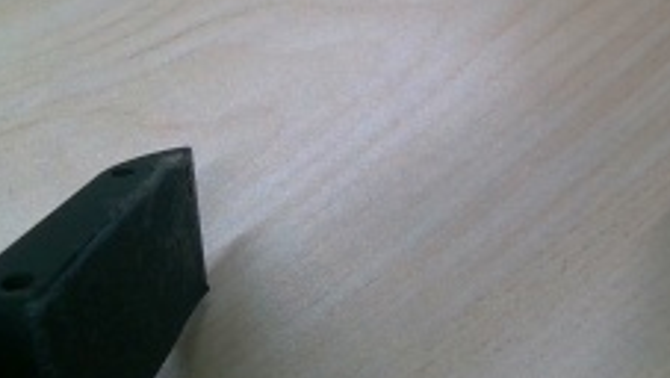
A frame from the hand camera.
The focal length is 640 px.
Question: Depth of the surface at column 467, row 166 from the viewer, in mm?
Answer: Approximately 107 mm.

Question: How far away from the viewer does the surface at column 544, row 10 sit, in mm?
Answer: Approximately 119 mm.

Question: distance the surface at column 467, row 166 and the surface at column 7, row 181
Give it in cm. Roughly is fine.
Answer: Approximately 8 cm.

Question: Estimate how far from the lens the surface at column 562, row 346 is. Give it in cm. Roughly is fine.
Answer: Approximately 9 cm.

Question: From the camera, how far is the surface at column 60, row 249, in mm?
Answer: Approximately 68 mm.

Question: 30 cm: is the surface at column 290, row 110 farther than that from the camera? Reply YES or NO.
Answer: NO.

